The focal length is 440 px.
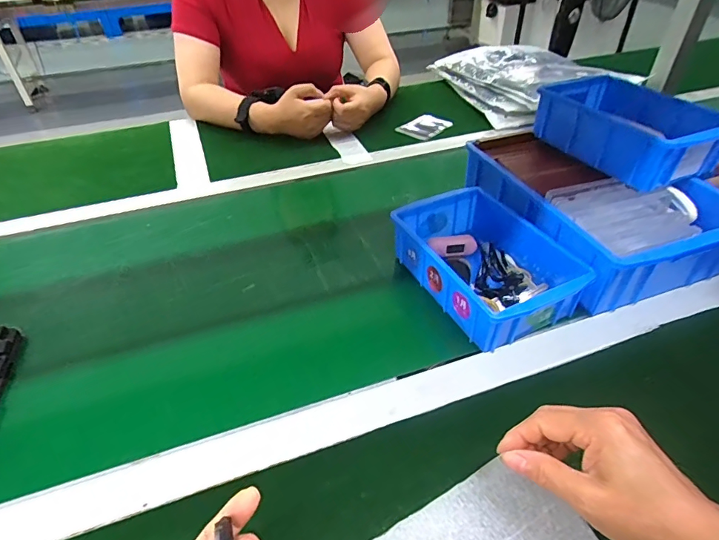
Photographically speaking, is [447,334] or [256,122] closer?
[447,334]

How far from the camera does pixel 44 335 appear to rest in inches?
19.09

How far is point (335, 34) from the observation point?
0.990m

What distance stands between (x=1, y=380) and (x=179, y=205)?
0.309m

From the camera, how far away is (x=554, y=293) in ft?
1.446

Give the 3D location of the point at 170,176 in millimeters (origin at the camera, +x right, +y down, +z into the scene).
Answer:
(-307, -151, 722)

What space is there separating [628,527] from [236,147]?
76.4 cm

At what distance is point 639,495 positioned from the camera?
0.253 metres

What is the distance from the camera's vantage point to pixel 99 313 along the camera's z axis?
20.19 inches

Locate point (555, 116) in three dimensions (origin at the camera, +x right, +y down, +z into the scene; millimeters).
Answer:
(249, -196, 565)

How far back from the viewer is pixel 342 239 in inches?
23.15

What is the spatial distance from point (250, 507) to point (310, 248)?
0.353 metres

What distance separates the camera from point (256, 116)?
31.36 inches

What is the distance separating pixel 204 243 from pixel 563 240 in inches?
17.55

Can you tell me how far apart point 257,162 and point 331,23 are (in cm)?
46.3

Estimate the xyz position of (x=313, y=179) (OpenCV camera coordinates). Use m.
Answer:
(-0.073, -0.142, 0.702)

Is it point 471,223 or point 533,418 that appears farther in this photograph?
point 471,223

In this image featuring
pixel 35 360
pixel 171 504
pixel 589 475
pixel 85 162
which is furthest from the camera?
pixel 85 162

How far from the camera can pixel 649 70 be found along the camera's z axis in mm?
861

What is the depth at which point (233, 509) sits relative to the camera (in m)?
0.268

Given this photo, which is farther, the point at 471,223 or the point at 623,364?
the point at 471,223

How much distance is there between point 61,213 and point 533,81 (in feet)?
2.633

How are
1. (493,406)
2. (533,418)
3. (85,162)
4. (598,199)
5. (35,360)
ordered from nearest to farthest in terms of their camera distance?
(533,418)
(493,406)
(35,360)
(598,199)
(85,162)
